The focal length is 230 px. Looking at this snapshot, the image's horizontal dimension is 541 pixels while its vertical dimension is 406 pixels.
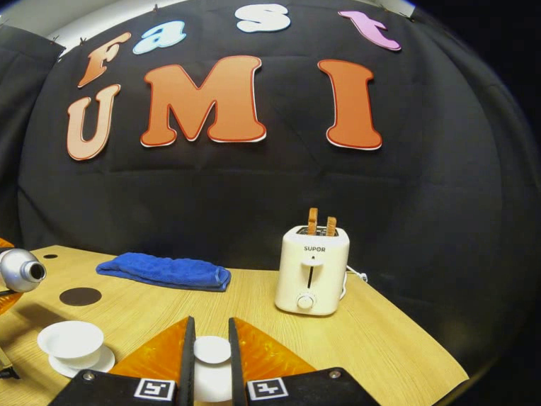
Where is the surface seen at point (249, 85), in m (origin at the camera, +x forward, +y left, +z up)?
(0.515, 0.031, 0.346)

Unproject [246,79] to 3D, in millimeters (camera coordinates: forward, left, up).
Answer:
(514, 39, 371)

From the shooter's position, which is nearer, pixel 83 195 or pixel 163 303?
pixel 163 303

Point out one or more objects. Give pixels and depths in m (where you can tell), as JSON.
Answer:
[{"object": "bottle", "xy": [11, 270]}, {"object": "wooden table", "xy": [377, 358]}, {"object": "folded blue cloth", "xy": [163, 272], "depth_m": 0.473}, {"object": "white teacup", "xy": [70, 337], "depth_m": 0.130}, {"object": "cream toaster", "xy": [311, 270], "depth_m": 0.353}, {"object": "white lid", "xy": [212, 351]}]

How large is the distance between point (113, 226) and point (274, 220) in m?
0.494

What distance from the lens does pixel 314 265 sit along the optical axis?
0.341 metres

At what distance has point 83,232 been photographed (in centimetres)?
56.7

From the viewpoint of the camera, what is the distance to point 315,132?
51.7cm

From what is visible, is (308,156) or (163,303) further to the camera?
(308,156)

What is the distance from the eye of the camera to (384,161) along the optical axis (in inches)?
20.06

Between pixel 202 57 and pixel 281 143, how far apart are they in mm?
392

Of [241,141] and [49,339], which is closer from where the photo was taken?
[49,339]

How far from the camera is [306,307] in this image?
34.8cm

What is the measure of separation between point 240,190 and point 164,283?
1.045ft

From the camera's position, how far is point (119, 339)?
0.709 feet

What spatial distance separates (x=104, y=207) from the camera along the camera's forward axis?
570 millimetres

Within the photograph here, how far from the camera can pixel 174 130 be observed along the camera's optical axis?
553 mm

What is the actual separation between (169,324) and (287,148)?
1.603 feet
